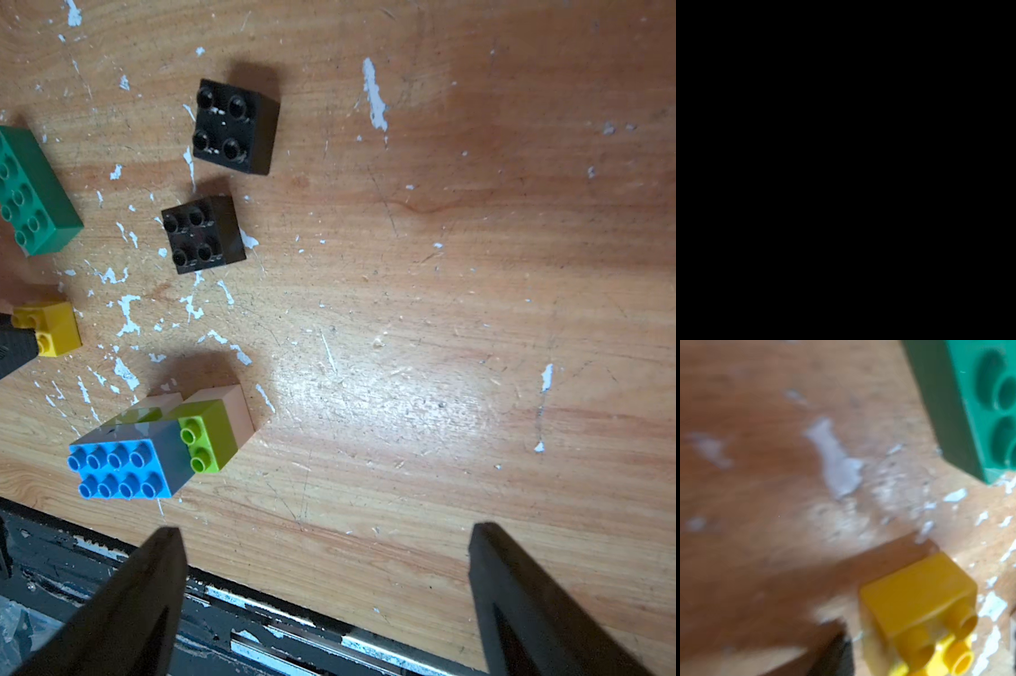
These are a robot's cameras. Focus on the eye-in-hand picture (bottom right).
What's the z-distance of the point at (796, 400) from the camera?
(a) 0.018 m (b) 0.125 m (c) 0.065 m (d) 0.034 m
c
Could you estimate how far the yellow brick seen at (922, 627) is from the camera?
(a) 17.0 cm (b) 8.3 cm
b
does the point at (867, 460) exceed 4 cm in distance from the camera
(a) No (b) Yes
b
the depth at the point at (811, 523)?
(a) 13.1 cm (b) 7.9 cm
b
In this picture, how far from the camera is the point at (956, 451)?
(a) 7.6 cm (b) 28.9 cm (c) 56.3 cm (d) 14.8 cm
a
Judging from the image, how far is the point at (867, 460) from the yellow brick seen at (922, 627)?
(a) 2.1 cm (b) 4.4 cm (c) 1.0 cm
b
